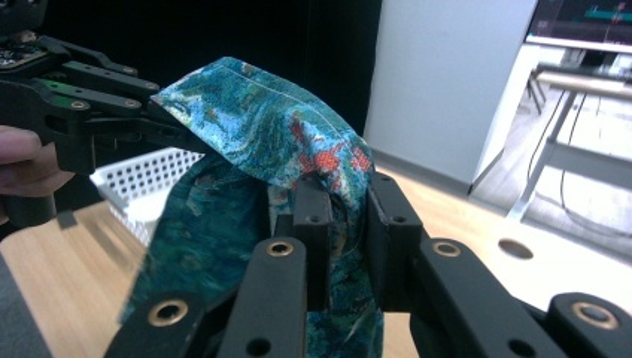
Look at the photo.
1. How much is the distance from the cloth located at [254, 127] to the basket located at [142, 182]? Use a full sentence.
distance from the cloth located at [254, 127] to the basket located at [142, 182] is roughly 48.8 centimetres
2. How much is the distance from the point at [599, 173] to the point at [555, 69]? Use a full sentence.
distance from the point at [599, 173] to the point at [555, 69] is roughly 57.3 centimetres
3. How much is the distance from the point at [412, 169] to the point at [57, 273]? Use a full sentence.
distance from the point at [412, 169] to the point at [57, 273] is roughly 192.3 centimetres
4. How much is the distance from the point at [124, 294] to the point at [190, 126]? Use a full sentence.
distance from the point at [124, 294] to the point at [190, 126] is roughly 34.2 centimetres
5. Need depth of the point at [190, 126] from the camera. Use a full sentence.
The estimated depth of the point at [190, 126] from the camera is 12.7 centimetres.
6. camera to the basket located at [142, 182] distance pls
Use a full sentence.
In this image, the depth of the basket located at [142, 182] is roughly 52.8 centimetres.
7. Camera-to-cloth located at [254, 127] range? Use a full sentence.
By my estimate, the cloth located at [254, 127] is 11.7 centimetres from the camera.
